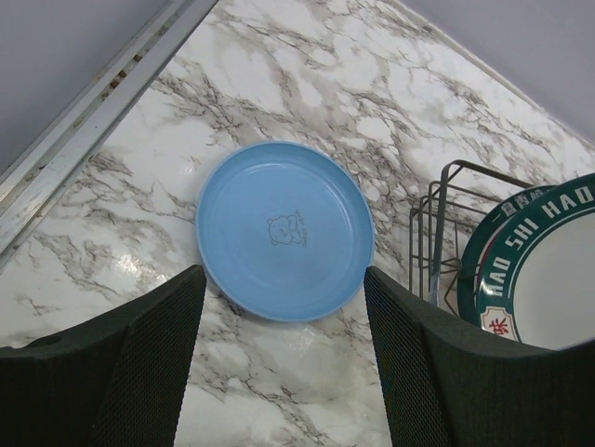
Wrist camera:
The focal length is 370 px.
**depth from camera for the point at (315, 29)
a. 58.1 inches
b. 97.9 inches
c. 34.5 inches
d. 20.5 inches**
d

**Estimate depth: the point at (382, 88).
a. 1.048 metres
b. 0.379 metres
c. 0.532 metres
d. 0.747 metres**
c

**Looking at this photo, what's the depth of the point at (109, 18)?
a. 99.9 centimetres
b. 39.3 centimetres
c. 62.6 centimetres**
b

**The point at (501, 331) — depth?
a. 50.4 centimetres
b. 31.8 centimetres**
b

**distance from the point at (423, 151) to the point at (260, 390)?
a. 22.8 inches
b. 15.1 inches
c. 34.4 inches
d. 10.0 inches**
b

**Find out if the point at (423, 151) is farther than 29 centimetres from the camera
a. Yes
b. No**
a

